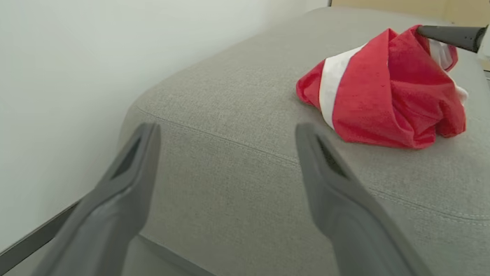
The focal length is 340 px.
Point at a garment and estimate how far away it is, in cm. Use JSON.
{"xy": [388, 98], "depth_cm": 37.3}
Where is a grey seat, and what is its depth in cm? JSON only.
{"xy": [229, 228], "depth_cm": 45.5}
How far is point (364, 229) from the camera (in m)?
0.07
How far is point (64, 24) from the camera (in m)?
0.61
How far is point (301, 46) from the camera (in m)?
0.70
